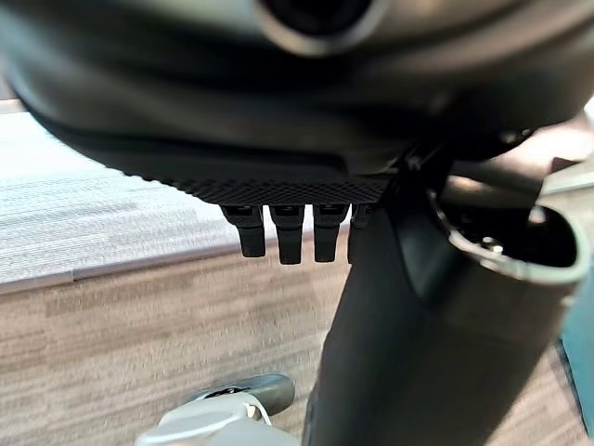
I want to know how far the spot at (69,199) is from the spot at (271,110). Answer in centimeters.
70.0 centimetres
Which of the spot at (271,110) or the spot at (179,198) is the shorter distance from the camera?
The spot at (271,110)
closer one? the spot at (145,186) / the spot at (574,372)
The spot at (145,186)
